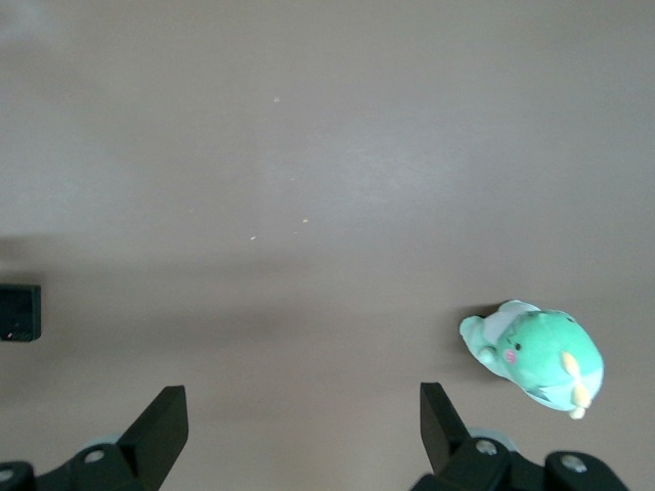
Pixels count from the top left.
Q1. How far from the camera would you say the surface at column 625, row 194 is (cm)? Return JSON.
A1. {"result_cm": 58.0}

Q2. At what distance from the camera does the surface at column 344, row 401 appear (cm)? Return JSON.
A2. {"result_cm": 60.8}

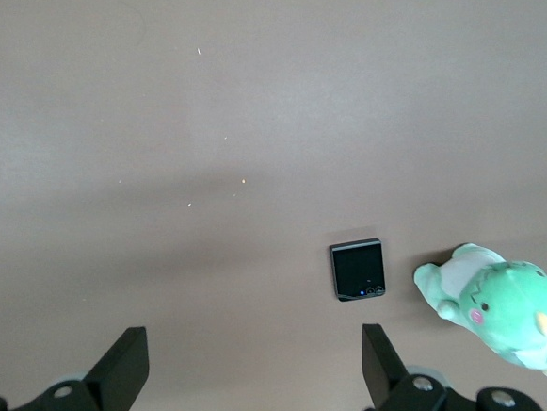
Q3. How far from the camera would you say the surface at column 205, row 213 is (cm)? Return JSON.
A3. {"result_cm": 50.7}

Q4. At what distance from the camera does the surface at column 65, row 308 appear (cm)? Return JSON.
A4. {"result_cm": 52.4}

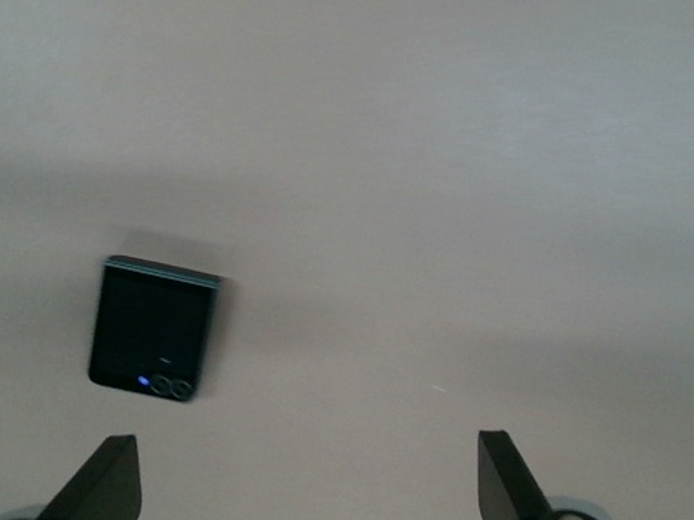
Q5. How far from the camera would you say the surface at column 430, row 293 is (cm)? Return JSON.
A5. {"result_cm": 37.4}

Q6. At what distance from the camera does the surface at column 173, row 177 appear (cm)? Return JSON.
A6. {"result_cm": 35.8}

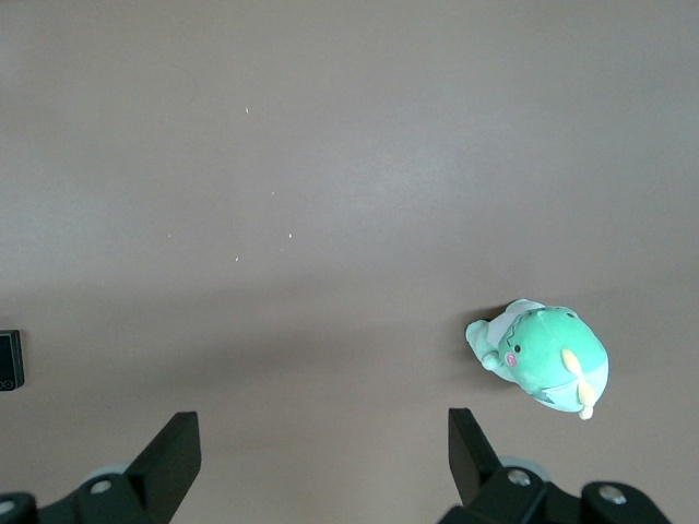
Q7. How far from the camera would you say the surface at column 276, row 491 is (cm)? Return JSON.
A7. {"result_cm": 62.0}

Q8. At what distance from the camera does the surface at column 307, row 272 appear (cm)? Return JSON.
A8. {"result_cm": 59.0}

